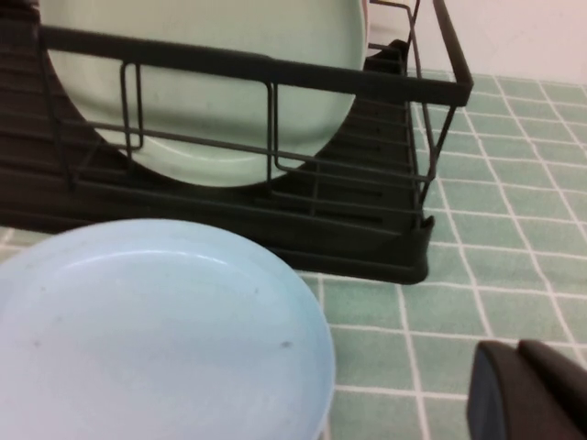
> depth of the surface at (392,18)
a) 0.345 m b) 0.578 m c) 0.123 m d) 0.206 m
b
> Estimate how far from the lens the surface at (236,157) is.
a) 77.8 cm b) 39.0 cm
b
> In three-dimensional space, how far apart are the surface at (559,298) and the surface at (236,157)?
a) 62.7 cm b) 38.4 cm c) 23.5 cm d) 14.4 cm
c
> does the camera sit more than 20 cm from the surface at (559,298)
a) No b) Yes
b
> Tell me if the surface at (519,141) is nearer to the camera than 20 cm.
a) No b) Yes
a
